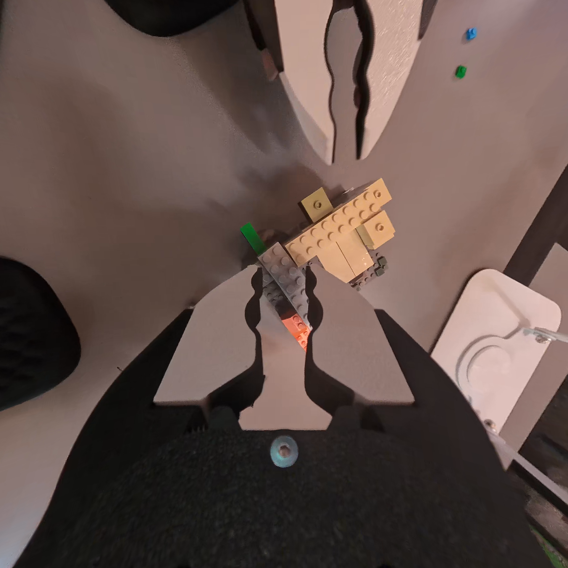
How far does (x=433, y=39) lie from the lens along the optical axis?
0.757ft

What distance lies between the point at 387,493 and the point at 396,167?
0.276 metres

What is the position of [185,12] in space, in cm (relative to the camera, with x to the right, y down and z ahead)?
(-7.5, -20.8, 18.3)

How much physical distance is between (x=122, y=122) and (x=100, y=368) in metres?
0.222

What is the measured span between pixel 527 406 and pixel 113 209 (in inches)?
22.58

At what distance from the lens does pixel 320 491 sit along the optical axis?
0.144 feet

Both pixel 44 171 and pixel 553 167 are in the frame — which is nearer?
pixel 44 171

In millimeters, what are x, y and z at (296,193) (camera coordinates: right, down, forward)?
(13, -89, 234)

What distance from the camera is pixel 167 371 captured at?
70 mm

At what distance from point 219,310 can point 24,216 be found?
0.742ft

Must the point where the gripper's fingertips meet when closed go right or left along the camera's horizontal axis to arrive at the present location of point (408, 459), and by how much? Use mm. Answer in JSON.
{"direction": "right", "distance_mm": 25}

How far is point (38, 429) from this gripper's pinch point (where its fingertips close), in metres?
0.291

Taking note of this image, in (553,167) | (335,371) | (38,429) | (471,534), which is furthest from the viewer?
(553,167)

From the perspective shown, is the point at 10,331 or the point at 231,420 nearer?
the point at 231,420

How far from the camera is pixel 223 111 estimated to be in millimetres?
210

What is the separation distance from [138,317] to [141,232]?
0.080 meters

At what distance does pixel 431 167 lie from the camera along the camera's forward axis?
9.99 inches

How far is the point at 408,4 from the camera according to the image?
0.349 ft

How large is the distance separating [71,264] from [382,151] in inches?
12.24

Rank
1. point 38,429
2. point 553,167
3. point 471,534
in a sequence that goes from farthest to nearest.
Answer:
point 553,167, point 38,429, point 471,534

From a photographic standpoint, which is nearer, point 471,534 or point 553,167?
point 471,534

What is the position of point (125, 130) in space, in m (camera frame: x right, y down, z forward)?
(-0.133, -0.129, 0.200)

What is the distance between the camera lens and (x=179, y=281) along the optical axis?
229 millimetres

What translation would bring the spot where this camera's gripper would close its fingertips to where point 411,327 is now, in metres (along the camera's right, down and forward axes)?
(0.152, 0.061, 0.141)

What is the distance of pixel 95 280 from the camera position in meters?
0.215

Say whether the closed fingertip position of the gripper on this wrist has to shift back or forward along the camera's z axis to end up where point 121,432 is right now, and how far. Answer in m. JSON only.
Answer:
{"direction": "back", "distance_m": 0.088}

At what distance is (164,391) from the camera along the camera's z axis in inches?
2.55
